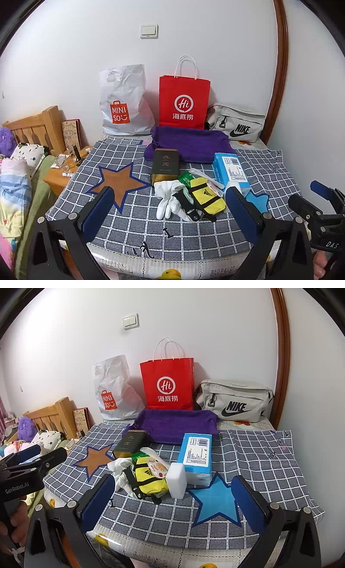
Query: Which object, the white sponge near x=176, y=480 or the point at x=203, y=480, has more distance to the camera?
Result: The point at x=203, y=480
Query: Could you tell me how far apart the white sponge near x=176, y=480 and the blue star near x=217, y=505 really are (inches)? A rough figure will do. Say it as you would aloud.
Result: Five inches
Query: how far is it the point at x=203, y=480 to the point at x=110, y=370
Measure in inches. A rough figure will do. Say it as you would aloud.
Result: Twenty-two inches
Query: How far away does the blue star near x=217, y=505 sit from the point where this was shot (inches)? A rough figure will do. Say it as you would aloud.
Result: Eleven inches
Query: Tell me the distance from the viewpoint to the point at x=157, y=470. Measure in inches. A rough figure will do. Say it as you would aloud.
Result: Twelve inches
